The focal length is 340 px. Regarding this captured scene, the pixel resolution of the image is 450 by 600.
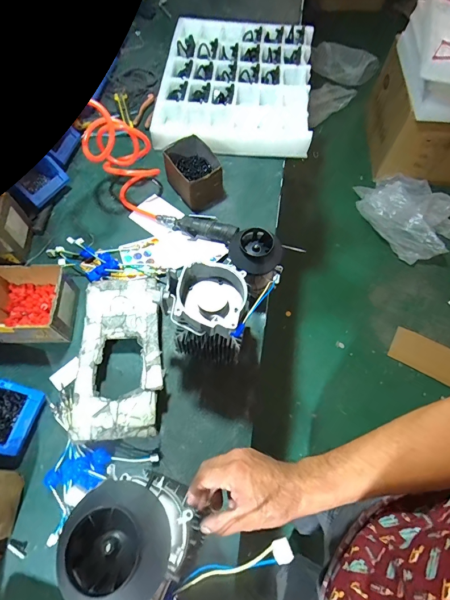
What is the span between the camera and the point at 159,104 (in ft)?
3.065

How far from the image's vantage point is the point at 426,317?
1.570m

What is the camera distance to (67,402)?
0.641 meters

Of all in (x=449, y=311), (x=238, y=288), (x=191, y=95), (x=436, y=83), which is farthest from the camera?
(x=449, y=311)

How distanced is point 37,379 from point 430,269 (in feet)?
5.520

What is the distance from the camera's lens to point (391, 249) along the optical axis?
167.5 centimetres

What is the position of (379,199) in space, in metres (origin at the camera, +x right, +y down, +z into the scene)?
(0.744, -0.487, 1.640)

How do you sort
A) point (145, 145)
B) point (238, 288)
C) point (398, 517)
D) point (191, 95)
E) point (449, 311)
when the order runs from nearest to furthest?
point (398, 517) < point (238, 288) < point (145, 145) < point (191, 95) < point (449, 311)

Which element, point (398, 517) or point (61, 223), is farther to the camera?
point (61, 223)

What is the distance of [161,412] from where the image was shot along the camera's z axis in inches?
26.39

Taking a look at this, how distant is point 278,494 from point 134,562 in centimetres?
16.3

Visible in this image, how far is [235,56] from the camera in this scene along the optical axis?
3.268 feet

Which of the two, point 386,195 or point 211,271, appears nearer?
point 211,271

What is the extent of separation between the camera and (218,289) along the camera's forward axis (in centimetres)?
59.5

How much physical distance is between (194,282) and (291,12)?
100.2 centimetres

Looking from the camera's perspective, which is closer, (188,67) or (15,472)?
(15,472)

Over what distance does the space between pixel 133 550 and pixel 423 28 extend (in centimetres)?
166.4

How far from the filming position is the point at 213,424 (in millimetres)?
662

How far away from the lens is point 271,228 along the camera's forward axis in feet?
2.757

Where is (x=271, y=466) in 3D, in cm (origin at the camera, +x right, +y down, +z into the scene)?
(5.6, 20.2, 41.1)

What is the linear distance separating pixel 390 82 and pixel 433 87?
1.811 ft

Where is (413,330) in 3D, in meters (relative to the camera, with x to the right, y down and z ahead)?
(0.854, 0.138, 1.542)

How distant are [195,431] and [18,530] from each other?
1.116 ft
